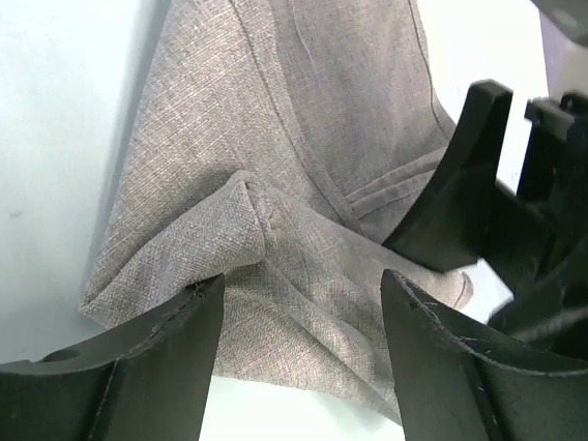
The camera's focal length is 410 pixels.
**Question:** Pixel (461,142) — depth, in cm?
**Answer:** 18.6 cm

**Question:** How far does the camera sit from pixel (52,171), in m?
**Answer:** 0.126 m

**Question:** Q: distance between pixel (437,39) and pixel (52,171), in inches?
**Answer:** 12.0 in

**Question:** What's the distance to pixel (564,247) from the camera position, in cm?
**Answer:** 16.8 cm

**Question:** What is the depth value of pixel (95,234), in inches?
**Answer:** 5.3 in

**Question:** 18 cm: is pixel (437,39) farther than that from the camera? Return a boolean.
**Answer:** true

